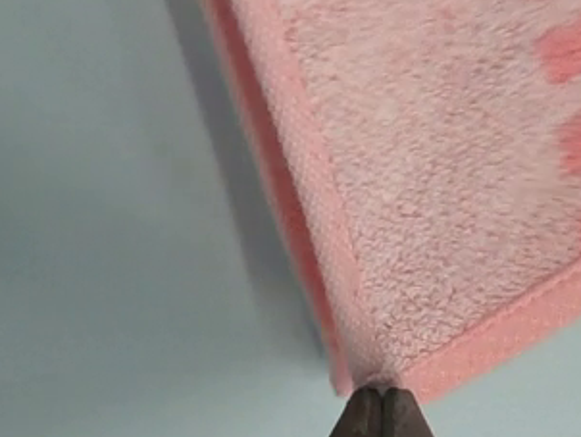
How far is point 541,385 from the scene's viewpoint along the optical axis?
0.197 meters

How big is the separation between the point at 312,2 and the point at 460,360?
0.086 m

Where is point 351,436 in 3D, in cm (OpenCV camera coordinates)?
(0.9, 3.3, 11.2)

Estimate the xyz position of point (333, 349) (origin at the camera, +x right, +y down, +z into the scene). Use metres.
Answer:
(0.010, 0.029, 0.166)

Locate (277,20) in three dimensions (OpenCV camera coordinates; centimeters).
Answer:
(-0.2, -3.5, 14.3)

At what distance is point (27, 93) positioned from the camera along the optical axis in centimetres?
13.5

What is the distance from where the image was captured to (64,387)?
0.153 meters

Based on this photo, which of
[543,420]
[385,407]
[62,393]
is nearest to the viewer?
[385,407]

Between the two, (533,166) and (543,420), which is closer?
(533,166)

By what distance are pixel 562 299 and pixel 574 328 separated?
0.018m

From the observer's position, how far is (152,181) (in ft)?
0.480

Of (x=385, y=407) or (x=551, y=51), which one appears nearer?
(x=385, y=407)

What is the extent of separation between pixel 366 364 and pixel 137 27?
8.2 centimetres

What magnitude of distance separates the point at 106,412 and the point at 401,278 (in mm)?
69

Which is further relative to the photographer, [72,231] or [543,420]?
[543,420]

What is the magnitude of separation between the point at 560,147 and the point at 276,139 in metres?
0.069

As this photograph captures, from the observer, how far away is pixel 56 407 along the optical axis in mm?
154

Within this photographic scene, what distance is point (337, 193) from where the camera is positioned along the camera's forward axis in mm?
156

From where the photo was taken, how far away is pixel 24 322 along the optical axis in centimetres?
14.7

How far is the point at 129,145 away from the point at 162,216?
0.015 m

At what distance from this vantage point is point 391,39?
152mm

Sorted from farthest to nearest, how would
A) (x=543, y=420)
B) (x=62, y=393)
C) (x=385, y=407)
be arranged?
(x=543, y=420) → (x=62, y=393) → (x=385, y=407)

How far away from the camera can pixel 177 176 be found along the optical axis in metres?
0.147
